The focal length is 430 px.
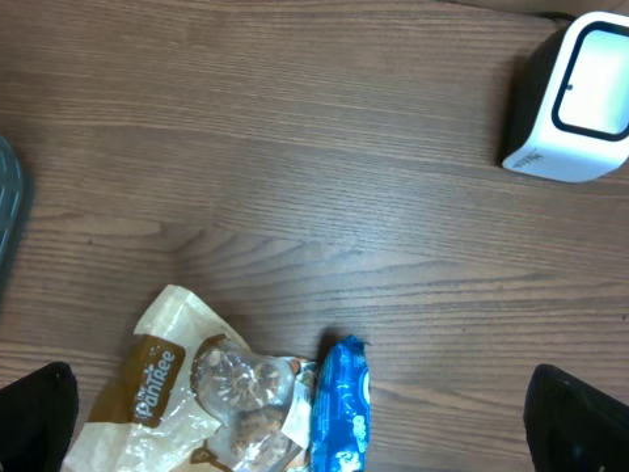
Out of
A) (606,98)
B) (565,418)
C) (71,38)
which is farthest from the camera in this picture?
(71,38)

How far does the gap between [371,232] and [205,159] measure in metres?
0.17

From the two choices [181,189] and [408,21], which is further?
[408,21]

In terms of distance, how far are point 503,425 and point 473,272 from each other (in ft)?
0.48

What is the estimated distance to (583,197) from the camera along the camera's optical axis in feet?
1.41

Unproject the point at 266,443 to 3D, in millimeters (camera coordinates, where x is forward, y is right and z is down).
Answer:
(344, -39, 169)

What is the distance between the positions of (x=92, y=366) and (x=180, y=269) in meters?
0.12

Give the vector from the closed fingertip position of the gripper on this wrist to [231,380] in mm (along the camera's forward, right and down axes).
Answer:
(255, -64, 86)

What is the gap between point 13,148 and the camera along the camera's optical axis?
14.91 inches

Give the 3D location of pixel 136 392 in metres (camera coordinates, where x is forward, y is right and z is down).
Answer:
(0.332, -0.142, 0.125)

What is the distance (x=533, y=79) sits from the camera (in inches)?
15.37

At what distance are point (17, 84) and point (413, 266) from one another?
40.9 centimetres

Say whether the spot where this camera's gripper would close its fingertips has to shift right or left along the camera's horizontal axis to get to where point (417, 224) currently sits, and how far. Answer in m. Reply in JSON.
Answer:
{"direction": "right", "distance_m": 0.102}

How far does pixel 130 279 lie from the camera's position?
0.38 metres

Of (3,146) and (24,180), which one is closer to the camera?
(3,146)

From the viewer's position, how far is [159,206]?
1.274 ft

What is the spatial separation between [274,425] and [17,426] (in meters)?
0.30

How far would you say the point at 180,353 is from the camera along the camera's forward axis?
0.34m

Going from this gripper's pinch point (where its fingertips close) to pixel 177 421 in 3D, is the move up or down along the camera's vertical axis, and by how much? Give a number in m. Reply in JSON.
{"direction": "down", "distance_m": 0.116}

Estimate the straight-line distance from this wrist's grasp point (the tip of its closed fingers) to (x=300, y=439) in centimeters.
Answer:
29.6

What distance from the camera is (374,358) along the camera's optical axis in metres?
0.40

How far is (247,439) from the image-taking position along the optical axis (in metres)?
0.34

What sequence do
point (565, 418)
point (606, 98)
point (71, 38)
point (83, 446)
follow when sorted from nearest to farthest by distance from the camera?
point (565, 418) → point (83, 446) → point (606, 98) → point (71, 38)

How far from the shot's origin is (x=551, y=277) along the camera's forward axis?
1.378ft

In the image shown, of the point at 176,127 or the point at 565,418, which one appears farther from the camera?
the point at 176,127

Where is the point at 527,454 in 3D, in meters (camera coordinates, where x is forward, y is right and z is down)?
(0.087, 0.043, 0.044)

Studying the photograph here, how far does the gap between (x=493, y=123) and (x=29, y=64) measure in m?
0.45
